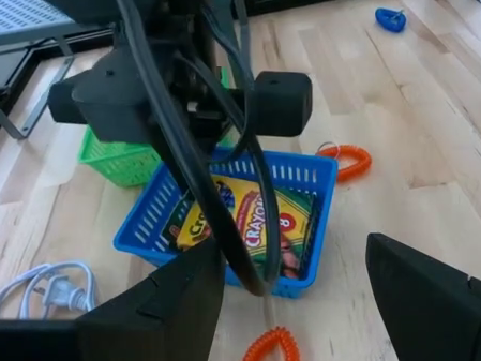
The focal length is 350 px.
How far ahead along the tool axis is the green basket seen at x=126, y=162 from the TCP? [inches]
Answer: 9 inches.
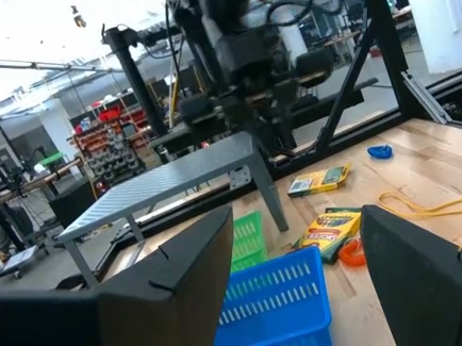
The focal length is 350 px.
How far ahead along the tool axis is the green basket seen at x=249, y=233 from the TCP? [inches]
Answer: 13 inches.
